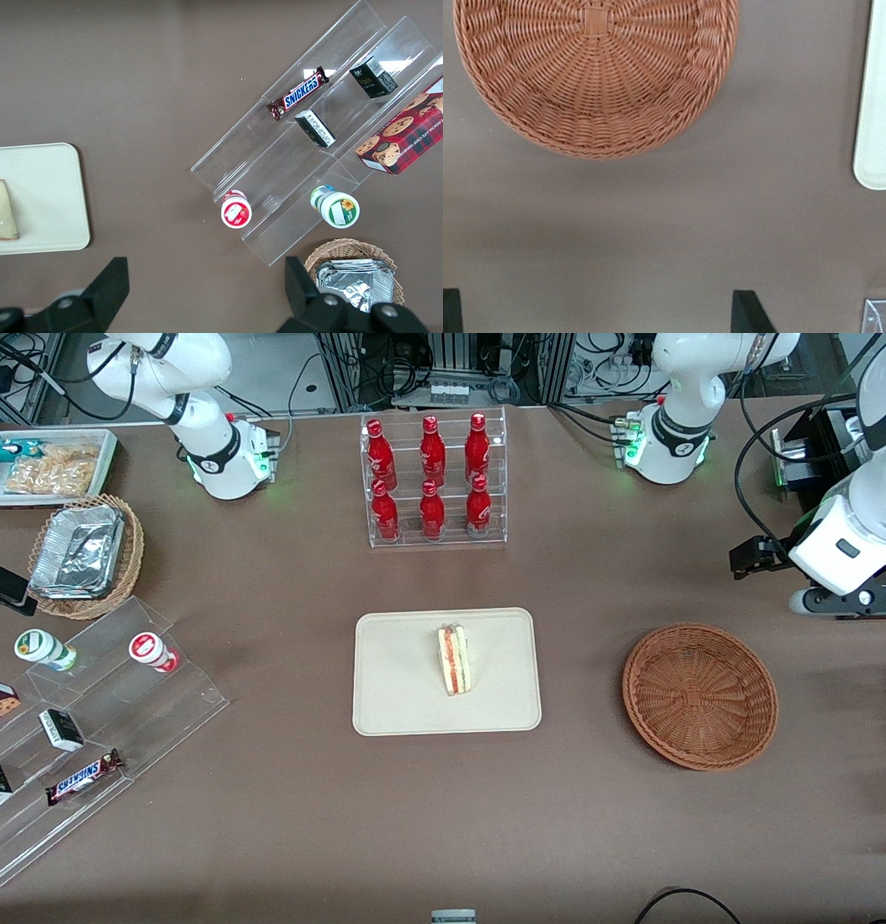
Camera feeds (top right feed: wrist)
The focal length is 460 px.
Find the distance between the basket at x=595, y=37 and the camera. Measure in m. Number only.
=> 0.506
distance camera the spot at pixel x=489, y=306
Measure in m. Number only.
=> 0.650
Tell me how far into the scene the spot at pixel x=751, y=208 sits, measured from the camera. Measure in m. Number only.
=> 0.604
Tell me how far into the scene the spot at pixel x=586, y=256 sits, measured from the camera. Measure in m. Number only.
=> 0.624
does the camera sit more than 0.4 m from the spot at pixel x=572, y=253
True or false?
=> true
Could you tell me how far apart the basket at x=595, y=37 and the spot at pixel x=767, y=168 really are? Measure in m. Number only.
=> 0.264
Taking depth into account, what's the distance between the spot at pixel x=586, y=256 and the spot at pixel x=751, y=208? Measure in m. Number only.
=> 0.230
